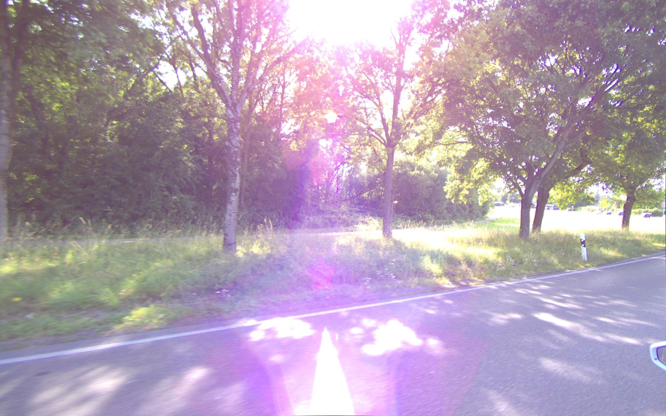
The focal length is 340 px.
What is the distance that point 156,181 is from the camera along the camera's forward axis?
17.2m

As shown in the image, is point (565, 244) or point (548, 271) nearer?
point (548, 271)

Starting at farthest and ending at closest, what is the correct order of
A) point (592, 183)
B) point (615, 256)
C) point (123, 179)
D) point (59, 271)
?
point (592, 183) → point (123, 179) → point (615, 256) → point (59, 271)

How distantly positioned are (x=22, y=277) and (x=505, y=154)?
18321 mm

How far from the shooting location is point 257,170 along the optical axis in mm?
22254

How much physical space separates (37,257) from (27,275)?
7.61 ft

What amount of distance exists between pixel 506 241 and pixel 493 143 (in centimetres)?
763

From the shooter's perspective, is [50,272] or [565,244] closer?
[50,272]

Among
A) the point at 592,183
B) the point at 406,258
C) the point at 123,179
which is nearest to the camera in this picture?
the point at 406,258

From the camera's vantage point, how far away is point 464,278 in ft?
27.7

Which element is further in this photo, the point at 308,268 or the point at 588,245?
the point at 588,245

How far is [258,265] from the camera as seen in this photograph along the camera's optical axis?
732 cm

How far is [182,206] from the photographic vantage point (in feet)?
59.3

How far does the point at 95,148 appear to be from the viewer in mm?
16158

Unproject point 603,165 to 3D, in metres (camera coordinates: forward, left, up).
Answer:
(26.38, -20.71, 3.34)

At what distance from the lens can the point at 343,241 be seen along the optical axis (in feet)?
45.0

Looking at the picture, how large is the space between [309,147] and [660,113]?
1744 centimetres

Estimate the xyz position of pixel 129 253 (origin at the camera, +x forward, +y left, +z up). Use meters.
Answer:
(8.70, 5.24, -1.06)

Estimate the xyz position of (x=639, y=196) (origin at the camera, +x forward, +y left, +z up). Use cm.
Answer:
(3130, -2786, 123)

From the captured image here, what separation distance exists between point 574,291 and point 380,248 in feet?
18.3

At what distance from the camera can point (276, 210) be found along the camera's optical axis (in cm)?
2404

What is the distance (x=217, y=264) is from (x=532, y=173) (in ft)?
50.9

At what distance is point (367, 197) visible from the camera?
40.1m
